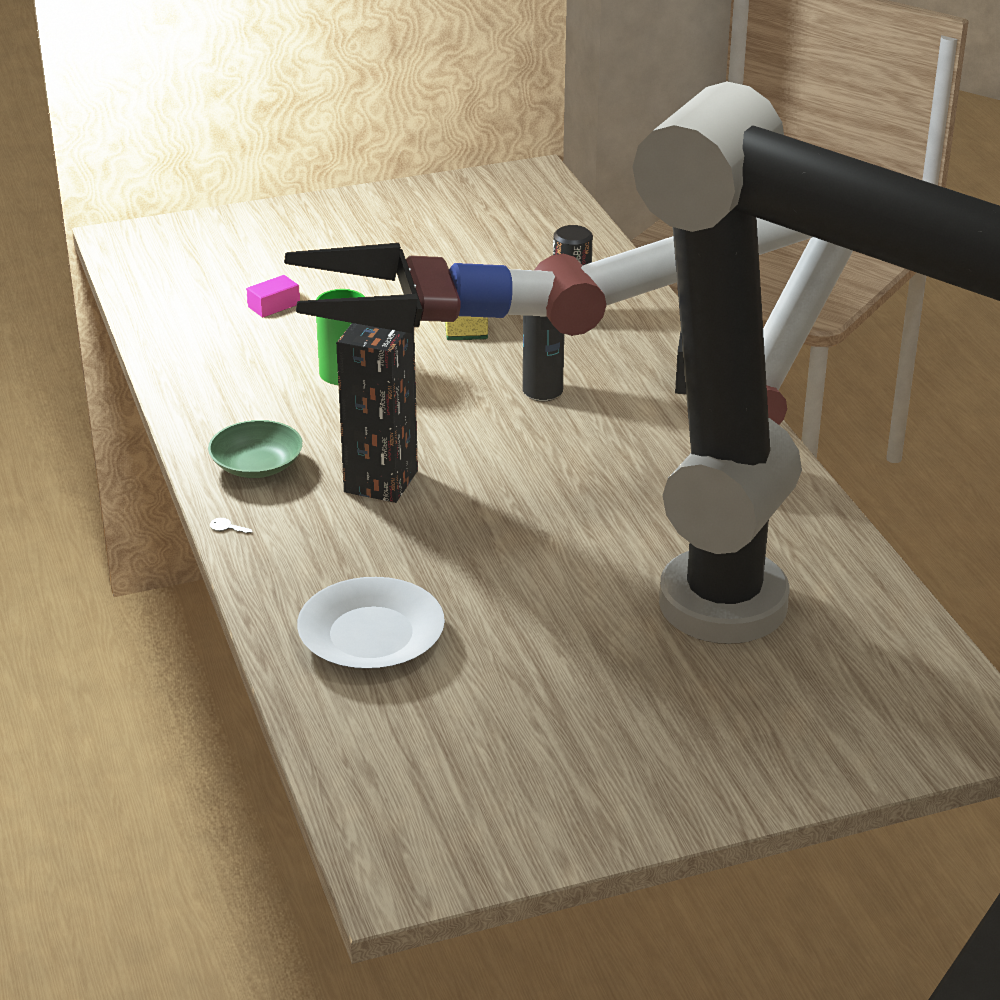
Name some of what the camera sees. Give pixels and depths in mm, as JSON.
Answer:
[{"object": "block", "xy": [273, 295], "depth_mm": 2866}, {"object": "box", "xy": [377, 411], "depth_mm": 2440}]

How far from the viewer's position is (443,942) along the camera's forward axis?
112.19 inches

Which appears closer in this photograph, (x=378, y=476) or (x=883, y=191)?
(x=883, y=191)

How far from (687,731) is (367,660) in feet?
1.164

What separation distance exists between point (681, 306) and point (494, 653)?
0.439 m

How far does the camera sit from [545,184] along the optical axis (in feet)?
10.541

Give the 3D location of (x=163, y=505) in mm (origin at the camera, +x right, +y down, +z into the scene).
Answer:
(-553, 9, 3416)

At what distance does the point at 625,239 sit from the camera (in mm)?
3065

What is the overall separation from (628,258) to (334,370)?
1.881 feet

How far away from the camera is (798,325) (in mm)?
2418

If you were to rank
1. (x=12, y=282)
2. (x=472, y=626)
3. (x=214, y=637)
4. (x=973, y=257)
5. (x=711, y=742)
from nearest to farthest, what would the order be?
1. (x=973, y=257)
2. (x=711, y=742)
3. (x=472, y=626)
4. (x=214, y=637)
5. (x=12, y=282)

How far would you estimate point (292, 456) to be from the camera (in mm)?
2567

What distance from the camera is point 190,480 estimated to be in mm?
2547

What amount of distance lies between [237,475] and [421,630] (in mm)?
376

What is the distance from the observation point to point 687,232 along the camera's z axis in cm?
206.4

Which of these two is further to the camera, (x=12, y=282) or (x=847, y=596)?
(x=12, y=282)

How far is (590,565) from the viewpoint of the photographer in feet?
7.893

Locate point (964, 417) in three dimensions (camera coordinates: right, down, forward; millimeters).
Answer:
(881, -157, 3946)
